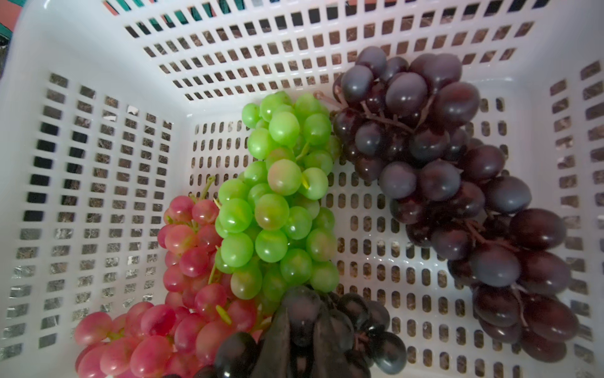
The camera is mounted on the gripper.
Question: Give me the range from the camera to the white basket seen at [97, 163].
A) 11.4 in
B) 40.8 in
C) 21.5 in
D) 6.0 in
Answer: D)

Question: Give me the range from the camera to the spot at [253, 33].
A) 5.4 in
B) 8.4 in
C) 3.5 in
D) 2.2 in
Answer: A)

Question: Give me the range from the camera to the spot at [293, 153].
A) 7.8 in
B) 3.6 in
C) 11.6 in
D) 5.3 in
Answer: D)

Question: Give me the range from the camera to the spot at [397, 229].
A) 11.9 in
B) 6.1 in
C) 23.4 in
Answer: B)

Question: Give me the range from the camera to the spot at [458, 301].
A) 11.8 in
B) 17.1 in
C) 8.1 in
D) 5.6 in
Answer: D)

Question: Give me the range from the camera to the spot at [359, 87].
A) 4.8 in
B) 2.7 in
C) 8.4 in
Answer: A)

